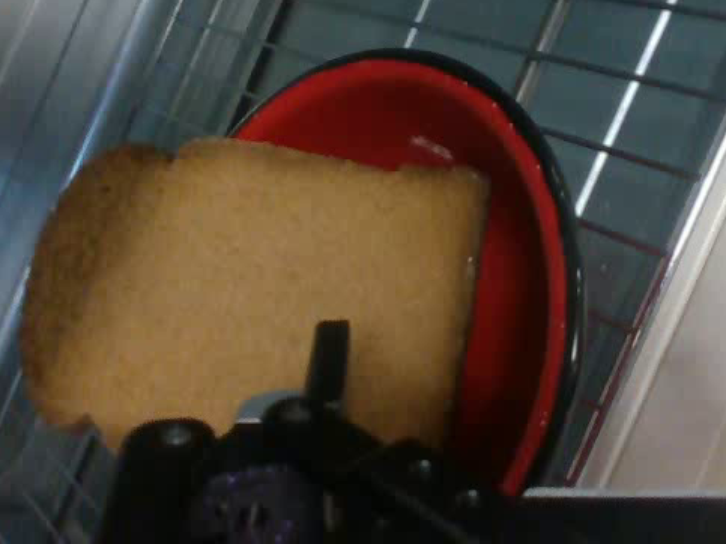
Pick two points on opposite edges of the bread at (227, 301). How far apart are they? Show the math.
Actual size ≈ 12.8 cm
Endpoints: (29, 277), (464, 330)
Size in pixels = √((464 − 29)² + (330 − 277)²) = 438 px
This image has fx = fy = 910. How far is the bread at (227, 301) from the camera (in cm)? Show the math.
Depth = focal length × actual size ÷ size in pixels = 910 × 12.8 ÷ 438 = 26.6 cm
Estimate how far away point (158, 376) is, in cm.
25.8
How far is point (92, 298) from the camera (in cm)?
26.4
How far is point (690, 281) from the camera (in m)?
0.26
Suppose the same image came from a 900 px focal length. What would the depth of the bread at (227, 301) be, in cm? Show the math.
Depth = focal length × actual size ÷ size in pixels = 900 × 12.8 ÷ 438 = 26.3 cm
